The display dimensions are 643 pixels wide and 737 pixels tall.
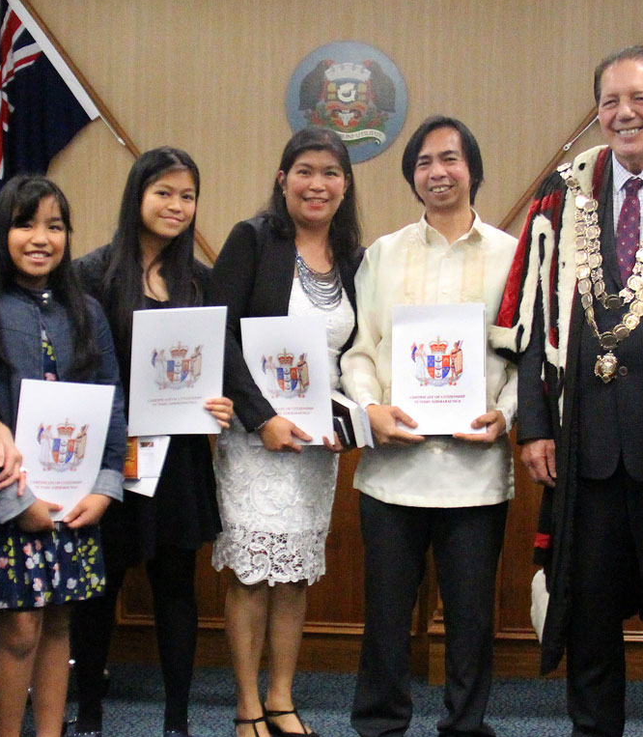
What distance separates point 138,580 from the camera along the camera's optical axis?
3.16 meters

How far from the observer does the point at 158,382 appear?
225 centimetres

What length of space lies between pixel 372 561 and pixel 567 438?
559 mm

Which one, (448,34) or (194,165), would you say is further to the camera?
(448,34)

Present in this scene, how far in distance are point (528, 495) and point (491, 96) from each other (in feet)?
7.43

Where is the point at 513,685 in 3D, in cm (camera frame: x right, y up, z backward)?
(59, -97, -299)

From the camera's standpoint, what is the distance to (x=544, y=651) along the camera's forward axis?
2144 millimetres

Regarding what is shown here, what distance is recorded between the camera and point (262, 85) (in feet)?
15.3

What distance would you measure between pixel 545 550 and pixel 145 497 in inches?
35.9

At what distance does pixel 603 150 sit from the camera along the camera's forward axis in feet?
7.33

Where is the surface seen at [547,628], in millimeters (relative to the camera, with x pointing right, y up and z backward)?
(499, -572, -2144)

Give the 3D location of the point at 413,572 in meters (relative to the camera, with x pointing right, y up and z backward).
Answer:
(0.22, -0.48, -2.31)

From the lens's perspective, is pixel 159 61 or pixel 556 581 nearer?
pixel 556 581

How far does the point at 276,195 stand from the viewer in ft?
8.07

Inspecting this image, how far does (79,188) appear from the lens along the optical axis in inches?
190

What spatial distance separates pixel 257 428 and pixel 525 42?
296cm

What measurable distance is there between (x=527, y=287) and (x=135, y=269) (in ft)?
2.95

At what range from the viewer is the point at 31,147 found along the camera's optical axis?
474 centimetres

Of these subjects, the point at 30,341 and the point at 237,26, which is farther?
the point at 237,26

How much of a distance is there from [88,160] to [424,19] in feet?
5.66

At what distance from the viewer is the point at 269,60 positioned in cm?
464
